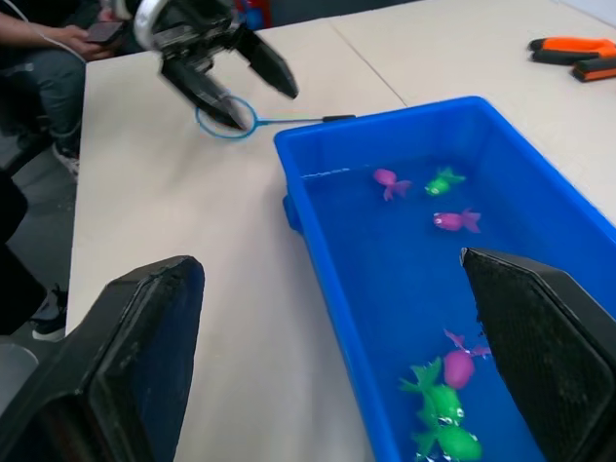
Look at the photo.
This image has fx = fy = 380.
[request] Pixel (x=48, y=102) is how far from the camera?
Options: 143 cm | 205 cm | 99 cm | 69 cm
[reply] 99 cm
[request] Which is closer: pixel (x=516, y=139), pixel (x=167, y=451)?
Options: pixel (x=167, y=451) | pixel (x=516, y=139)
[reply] pixel (x=167, y=451)
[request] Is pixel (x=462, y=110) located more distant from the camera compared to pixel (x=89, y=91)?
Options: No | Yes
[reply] No
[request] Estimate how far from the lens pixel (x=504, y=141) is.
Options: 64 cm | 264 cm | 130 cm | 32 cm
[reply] 32 cm
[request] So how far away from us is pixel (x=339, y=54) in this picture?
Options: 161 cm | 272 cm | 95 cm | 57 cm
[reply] 57 cm
